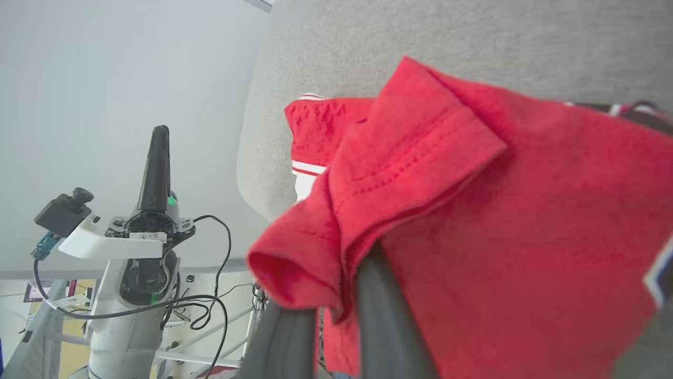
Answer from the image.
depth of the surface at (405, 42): 21.8 centimeters
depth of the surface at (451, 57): 18.2 centimeters
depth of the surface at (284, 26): 46.8 centimeters
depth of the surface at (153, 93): 62.6 centimeters
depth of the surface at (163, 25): 58.2 centimeters
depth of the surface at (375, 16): 25.5 centimeters
